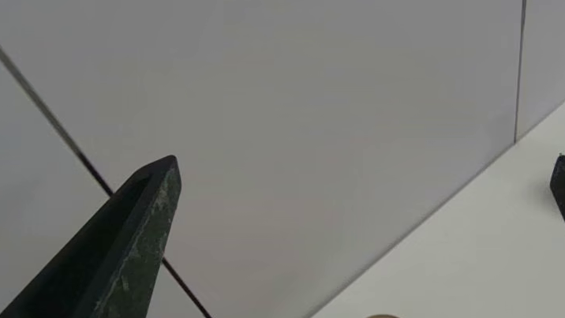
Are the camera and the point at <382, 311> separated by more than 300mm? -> yep
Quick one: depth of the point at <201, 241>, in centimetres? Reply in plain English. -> Relative to the camera, the point at <201, 241> sits at a depth of 39.6cm.
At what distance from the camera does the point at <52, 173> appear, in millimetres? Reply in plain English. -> From the viewpoint of this photo, the point at <52, 173> is 310mm away.
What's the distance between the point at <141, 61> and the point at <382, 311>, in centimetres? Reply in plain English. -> A string stretched from the point at <141, 61> to the point at <382, 311> would measure 34.6cm.
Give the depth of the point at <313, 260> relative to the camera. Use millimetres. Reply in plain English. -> The depth of the point at <313, 260> is 489mm.
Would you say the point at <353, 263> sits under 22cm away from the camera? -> nope
